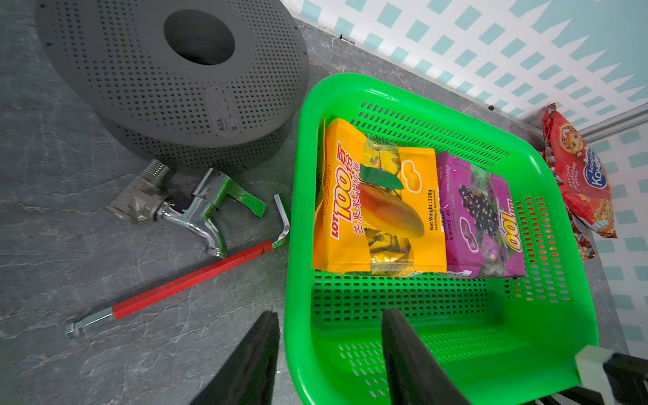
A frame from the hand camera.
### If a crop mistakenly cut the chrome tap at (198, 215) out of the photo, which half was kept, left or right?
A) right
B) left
A) right

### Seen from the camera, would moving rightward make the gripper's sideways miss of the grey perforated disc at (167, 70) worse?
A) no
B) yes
B) yes

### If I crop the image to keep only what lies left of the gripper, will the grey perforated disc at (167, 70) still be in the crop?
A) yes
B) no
A) yes

